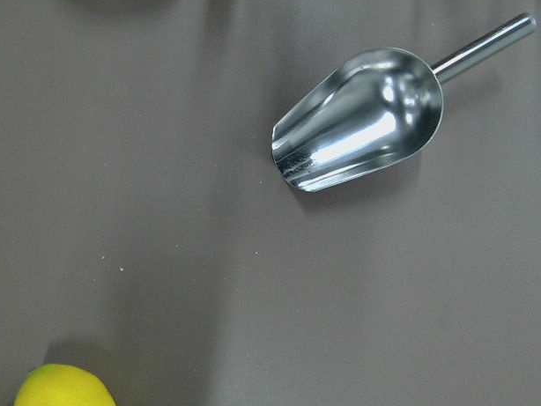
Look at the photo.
The spot at pixel column 111, row 351 appears at a camera distance of 346 mm.
Between the spot at pixel column 111, row 351 and the spot at pixel column 339, row 289, the distance is 201 mm.
Looking through the camera, the spot at pixel column 339, row 289 is about 354 mm away.
Measured point to point, the spot at pixel column 260, row 3 and the spot at pixel column 70, row 180 are 238 mm apart.
Judging by eye, the spot at pixel column 271, row 73 is 376 mm from the camera.
The estimated depth of the spot at pixel column 70, row 180 from the camera is 362 mm.
The spot at pixel column 260, row 3 lies at roughly 384 mm from the camera.
